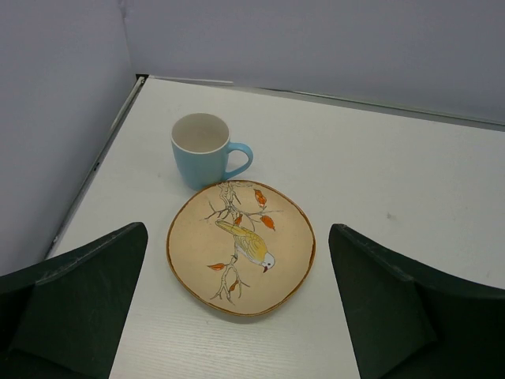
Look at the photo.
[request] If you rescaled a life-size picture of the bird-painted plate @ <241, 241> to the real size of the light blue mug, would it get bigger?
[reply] no
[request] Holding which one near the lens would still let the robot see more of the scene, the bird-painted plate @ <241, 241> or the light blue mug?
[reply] the light blue mug
